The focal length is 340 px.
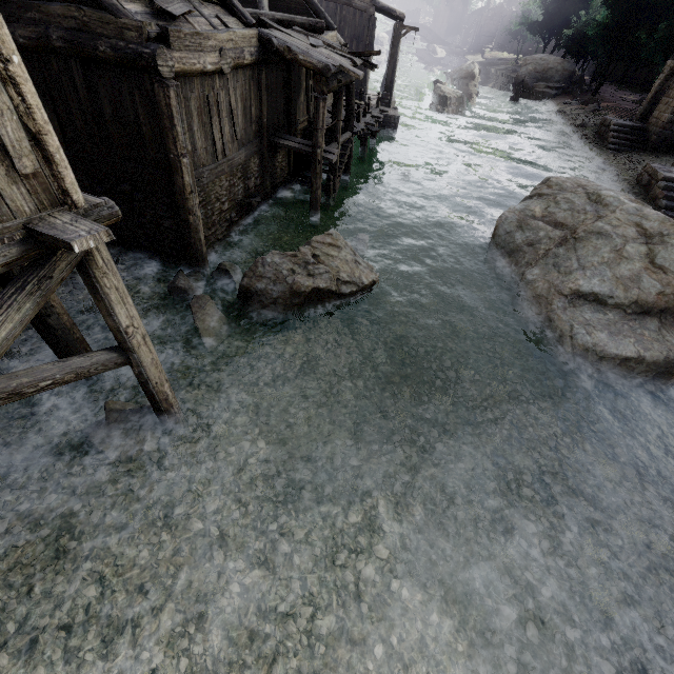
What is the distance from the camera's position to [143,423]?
667 centimetres

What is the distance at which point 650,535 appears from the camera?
21.5 feet

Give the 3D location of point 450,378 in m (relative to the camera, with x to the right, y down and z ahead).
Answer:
(3.04, 1.12, 9.05)

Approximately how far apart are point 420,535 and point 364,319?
5.93 metres

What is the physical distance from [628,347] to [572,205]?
5.82 m

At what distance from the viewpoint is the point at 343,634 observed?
5074mm

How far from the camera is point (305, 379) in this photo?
331 inches

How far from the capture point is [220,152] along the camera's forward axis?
389 inches

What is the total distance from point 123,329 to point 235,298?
498 centimetres

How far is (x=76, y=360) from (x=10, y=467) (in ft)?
10.4

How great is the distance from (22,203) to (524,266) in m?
12.8

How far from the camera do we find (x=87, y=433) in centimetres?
642

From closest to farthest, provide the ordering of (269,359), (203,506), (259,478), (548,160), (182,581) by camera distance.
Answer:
(182,581) → (203,506) → (259,478) → (269,359) → (548,160)

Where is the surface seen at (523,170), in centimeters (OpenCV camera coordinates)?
(1271, -1135, 2291)

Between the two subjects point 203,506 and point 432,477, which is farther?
point 432,477

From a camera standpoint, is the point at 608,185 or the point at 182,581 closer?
the point at 182,581

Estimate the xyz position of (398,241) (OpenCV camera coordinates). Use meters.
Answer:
(2.59, -4.01, 14.17)

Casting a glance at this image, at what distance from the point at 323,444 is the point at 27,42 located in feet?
36.2

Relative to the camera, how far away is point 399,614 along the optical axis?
5.33m

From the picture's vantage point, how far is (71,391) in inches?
281

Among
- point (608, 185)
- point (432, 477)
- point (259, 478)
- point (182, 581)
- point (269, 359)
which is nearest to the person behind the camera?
point (182, 581)

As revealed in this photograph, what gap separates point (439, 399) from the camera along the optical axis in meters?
8.49

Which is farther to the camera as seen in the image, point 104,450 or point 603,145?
point 603,145
